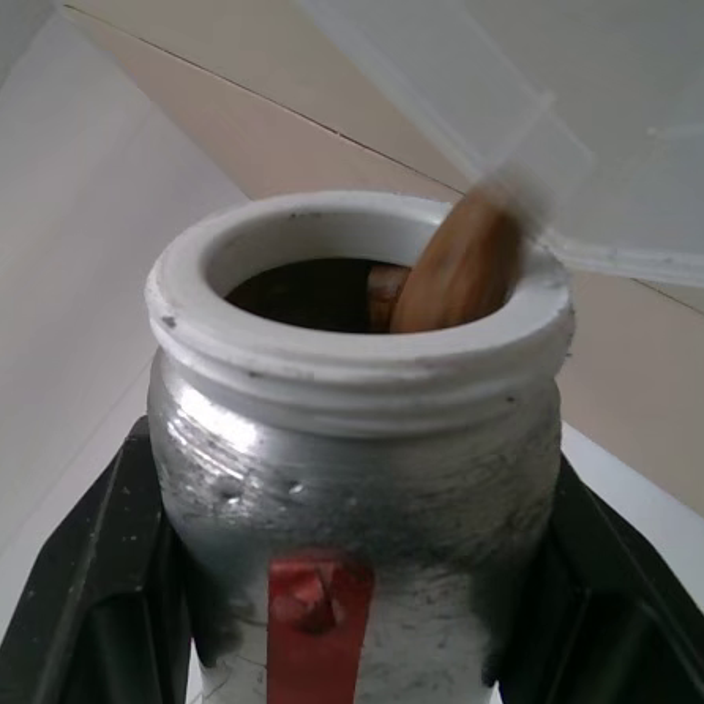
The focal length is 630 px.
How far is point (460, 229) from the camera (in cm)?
6.2
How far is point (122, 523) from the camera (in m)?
0.065
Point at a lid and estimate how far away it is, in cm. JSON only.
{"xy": [556, 106], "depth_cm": 15.3}
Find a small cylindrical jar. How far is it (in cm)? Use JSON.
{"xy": [398, 453], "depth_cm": 5.4}
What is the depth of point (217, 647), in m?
0.071
